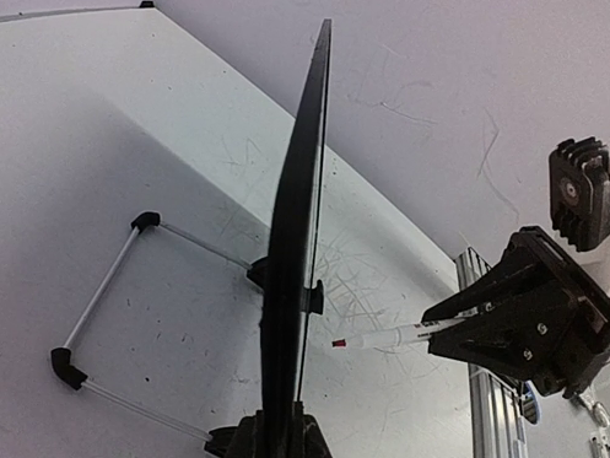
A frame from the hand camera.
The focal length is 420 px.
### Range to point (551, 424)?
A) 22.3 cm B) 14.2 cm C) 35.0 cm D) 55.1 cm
D

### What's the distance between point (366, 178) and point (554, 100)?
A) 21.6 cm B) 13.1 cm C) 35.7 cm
C

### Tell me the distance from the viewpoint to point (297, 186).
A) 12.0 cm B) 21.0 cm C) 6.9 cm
C

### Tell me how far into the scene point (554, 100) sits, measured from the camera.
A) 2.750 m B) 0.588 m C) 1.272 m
B

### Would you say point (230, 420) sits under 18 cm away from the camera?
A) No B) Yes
A

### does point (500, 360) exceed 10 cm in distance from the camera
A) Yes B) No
A

